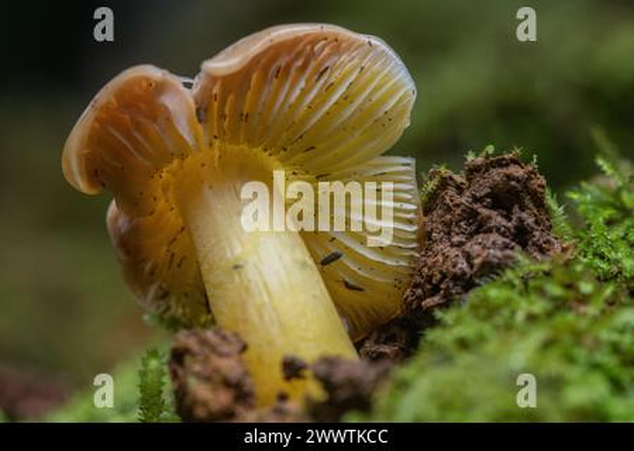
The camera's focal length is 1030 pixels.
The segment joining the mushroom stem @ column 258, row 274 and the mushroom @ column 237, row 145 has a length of 2.3 centimetres.
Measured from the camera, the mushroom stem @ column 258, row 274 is 16.0 centimetres away.
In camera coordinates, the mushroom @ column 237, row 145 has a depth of 17.0 centimetres.
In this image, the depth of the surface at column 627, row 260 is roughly 16.1 centimetres.
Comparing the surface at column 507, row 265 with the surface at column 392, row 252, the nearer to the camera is the surface at column 507, row 265.
